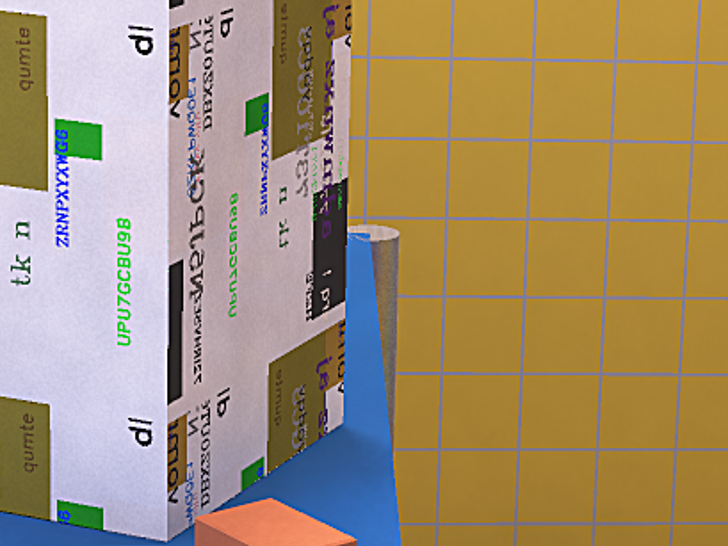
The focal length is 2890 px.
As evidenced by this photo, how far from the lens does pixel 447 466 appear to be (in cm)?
141.5

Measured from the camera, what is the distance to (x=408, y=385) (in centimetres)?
140.3

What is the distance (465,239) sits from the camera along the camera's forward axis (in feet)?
4.540

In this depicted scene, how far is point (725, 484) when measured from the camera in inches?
56.10

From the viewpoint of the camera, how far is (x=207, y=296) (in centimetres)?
72.2

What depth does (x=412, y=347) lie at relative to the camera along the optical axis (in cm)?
139.8

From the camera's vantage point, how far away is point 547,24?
1357mm

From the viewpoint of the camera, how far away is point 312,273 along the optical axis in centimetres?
77.8

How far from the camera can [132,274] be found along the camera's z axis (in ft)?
2.315

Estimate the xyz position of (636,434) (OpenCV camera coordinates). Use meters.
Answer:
(0.133, 0.080, 1.415)

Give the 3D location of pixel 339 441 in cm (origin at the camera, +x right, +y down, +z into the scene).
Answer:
(-0.7, 4.6, 79.7)
